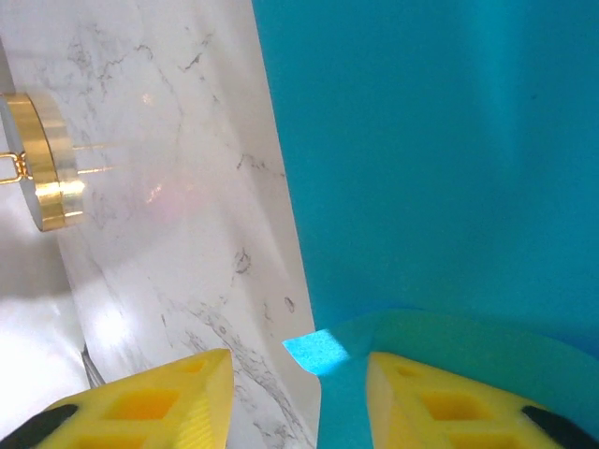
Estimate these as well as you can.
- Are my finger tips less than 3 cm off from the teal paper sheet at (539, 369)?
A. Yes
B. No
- B
